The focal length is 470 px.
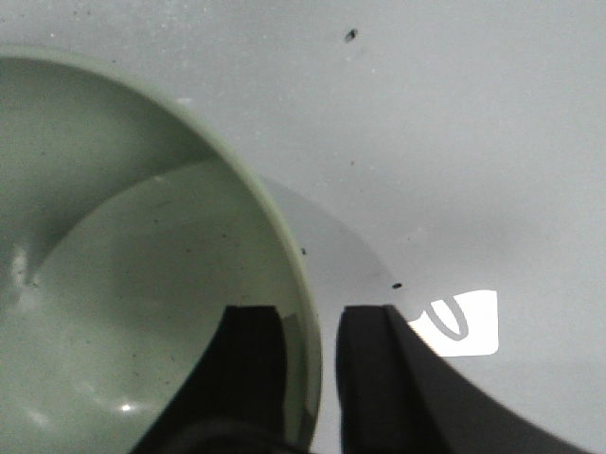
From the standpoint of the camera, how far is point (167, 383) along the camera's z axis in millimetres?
171

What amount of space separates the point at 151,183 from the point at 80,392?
0.273 feet

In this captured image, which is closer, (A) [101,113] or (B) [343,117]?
(A) [101,113]

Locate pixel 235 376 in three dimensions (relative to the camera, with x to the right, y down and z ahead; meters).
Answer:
(-0.012, 0.030, 0.086)

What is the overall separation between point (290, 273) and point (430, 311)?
0.05 metres

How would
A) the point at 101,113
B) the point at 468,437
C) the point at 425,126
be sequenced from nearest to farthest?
the point at 468,437
the point at 101,113
the point at 425,126

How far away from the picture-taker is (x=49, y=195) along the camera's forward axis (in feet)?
0.52

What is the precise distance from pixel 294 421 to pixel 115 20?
0.451 ft

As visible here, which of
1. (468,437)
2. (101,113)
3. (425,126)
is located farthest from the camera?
(425,126)

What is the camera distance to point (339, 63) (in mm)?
153

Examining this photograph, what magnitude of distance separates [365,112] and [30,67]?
95 mm

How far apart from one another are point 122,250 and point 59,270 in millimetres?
25

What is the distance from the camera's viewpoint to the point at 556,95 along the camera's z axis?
148mm

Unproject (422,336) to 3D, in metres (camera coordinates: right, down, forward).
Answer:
(0.042, 0.041, 0.161)

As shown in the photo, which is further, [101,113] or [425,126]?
[425,126]

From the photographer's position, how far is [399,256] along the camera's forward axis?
159mm

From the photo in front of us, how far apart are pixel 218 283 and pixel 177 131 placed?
0.177 ft

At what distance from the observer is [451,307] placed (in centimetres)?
16.0

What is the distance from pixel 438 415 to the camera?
7.3 centimetres

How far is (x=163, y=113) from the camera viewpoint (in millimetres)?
132

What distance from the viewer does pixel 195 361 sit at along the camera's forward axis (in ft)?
0.55

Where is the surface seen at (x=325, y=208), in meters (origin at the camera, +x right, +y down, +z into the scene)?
(0.009, -0.003, 0.159)
